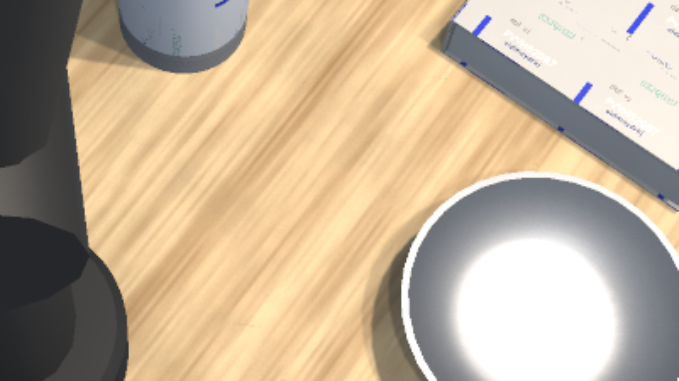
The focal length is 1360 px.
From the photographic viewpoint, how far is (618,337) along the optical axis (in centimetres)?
58.5

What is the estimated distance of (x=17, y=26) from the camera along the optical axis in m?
0.295

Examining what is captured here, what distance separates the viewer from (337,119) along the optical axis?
62.1cm

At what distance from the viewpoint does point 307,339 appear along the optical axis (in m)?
0.573

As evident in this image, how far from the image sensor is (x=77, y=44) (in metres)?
0.622

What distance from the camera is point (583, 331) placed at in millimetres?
585

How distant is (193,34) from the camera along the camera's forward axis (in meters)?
0.594

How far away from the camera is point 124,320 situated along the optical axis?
1.749ft
